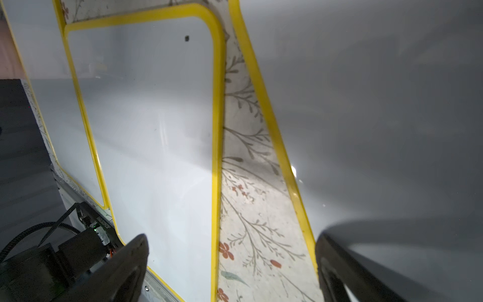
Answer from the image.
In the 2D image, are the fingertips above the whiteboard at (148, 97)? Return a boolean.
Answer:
False
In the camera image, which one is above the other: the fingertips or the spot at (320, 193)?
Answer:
The spot at (320, 193)
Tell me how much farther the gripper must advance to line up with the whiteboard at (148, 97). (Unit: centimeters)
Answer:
~8.3 cm
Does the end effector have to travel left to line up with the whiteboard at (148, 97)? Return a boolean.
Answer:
True
